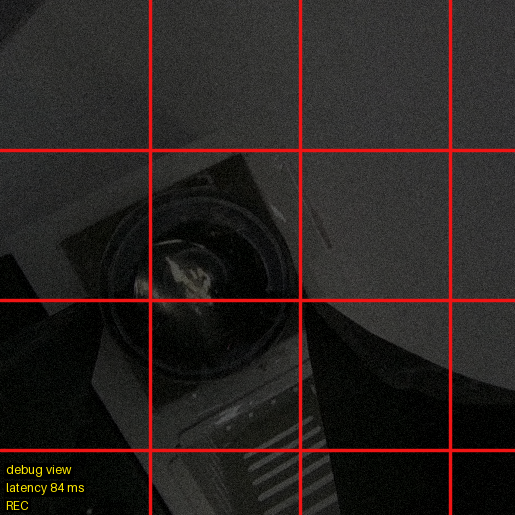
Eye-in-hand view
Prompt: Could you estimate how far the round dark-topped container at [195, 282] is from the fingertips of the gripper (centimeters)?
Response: 2.0

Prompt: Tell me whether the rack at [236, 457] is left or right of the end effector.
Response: right

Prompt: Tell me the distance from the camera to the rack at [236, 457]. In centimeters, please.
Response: 19.3

